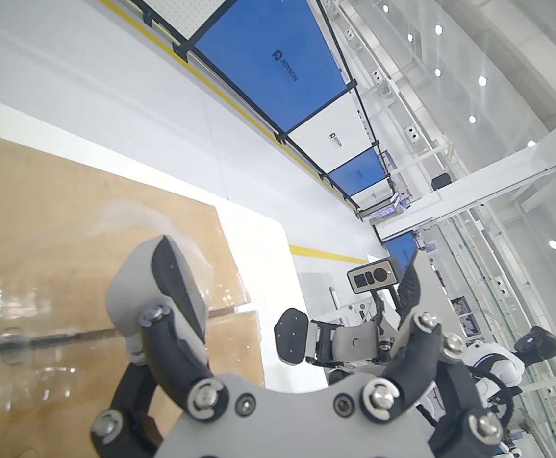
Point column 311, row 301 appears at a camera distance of 203 centimetres.
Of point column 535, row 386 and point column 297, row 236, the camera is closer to point column 297, row 236.
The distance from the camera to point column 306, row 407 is 5 centimetres.
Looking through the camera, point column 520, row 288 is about 446 centimetres away.
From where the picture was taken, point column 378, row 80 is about 520 centimetres away.
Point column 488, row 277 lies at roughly 496 centimetres from the camera.
